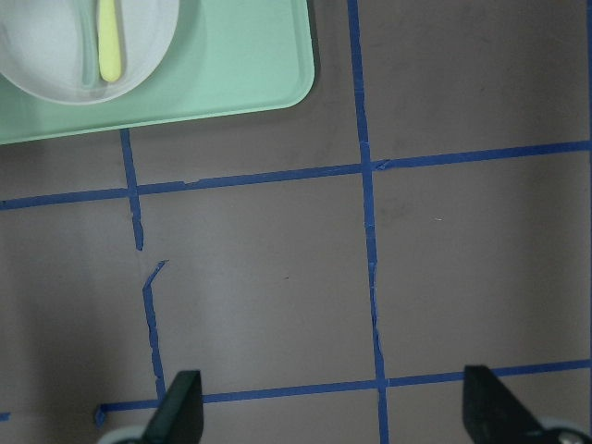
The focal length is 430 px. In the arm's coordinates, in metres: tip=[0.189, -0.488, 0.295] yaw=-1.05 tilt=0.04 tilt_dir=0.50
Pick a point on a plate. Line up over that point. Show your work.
Plate: pixel (43, 34)
Where the gripper would land: (311, 259)
Error right in the image ≈ -0.260 m
Error up in the image ≈ 0.232 m
Image right, in the arm's axes = (cos(yaw), sin(yaw)) = (cos(-1.05), sin(-1.05)) = (0.498, -0.867)
Image up, in the arm's axes = (-sin(yaw), cos(yaw)) = (0.867, 0.498)
Move = error right × image right + error up × image up = -0.260 × (0.498, -0.867) + 0.232 × (0.867, 0.498) = (0.072, 0.341) m
Target = tip + move = (0.189, -0.488) + (0.072, 0.341) = (0.261, -0.147) m
Distance to move = √(0.072² + 0.341²) = 0.349 m
Lined up already (within 0.02 m)? 0.349 ≥ 0.02, so no
